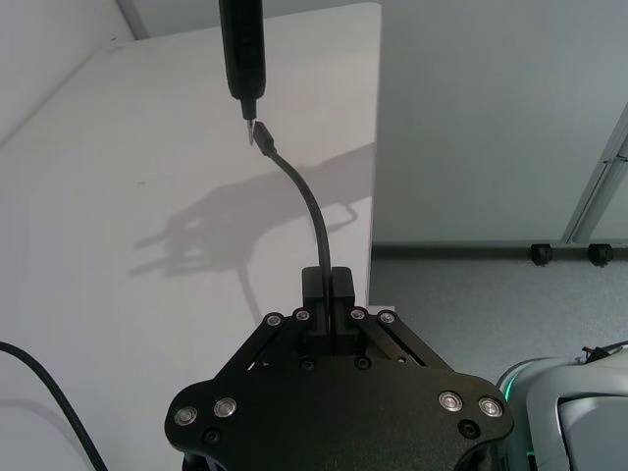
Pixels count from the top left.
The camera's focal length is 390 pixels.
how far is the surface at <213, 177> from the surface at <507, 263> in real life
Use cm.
My estimate is 98.3 centimeters.
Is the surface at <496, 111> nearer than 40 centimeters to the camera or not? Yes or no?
no
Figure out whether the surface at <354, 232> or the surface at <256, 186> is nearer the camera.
the surface at <354, 232>
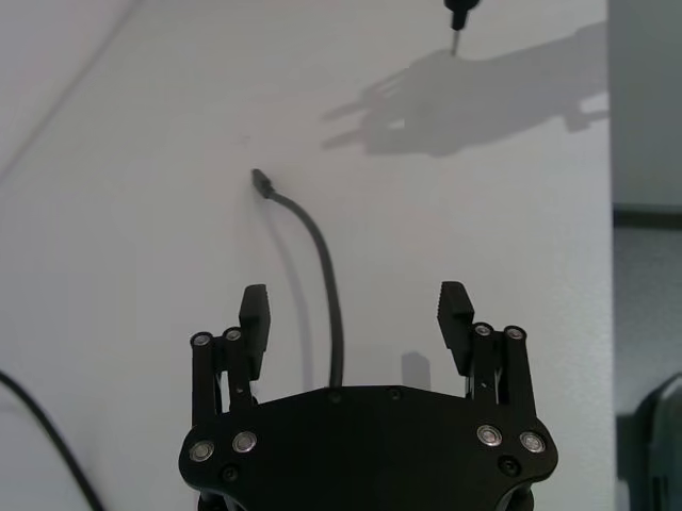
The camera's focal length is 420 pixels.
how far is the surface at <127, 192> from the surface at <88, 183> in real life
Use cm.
My estimate is 6.1 centimeters.
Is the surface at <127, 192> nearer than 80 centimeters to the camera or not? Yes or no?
yes
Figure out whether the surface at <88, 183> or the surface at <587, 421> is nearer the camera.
the surface at <587, 421>
